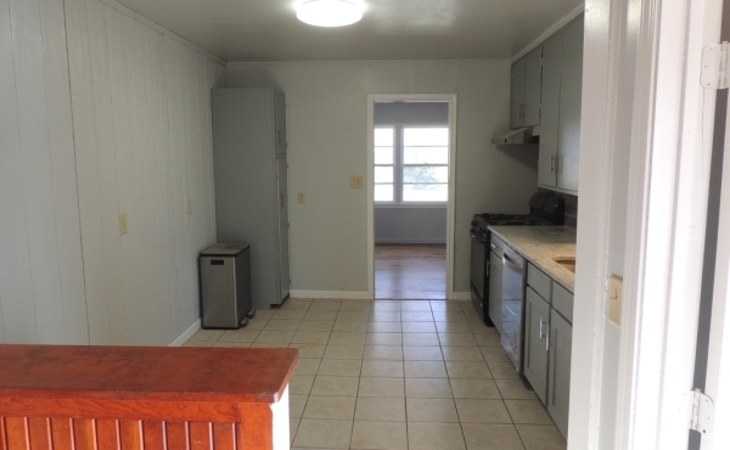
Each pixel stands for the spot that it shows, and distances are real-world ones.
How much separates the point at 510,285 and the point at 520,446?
1132mm

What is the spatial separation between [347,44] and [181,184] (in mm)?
1736

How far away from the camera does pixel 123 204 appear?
295 centimetres

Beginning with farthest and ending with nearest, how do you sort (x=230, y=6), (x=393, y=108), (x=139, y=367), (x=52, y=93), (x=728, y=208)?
(x=393, y=108), (x=230, y=6), (x=52, y=93), (x=139, y=367), (x=728, y=208)

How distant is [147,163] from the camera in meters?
3.28

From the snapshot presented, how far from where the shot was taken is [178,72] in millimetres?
3787

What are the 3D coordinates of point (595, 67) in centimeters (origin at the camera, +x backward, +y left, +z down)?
(-121, -56, -38)

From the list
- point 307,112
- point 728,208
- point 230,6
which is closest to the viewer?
point 728,208

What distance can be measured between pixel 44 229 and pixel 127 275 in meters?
0.83

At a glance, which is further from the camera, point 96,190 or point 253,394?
point 96,190

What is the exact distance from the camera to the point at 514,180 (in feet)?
15.9

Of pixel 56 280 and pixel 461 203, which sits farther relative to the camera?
pixel 461 203

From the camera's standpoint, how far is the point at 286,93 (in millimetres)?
4828

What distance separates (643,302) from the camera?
1009 millimetres

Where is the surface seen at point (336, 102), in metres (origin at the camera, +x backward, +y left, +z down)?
(-4.83, 0.28, -1.19)

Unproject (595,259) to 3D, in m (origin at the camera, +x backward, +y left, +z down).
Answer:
(-1.21, -0.56, 0.08)

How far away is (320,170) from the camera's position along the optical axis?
16.2 feet

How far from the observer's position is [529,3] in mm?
2945

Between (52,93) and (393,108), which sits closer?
(52,93)

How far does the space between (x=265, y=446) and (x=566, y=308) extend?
1726 mm

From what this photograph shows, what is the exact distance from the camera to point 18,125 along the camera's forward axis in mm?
2068

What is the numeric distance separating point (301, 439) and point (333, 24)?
7.66ft

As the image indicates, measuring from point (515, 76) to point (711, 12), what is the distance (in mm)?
3814
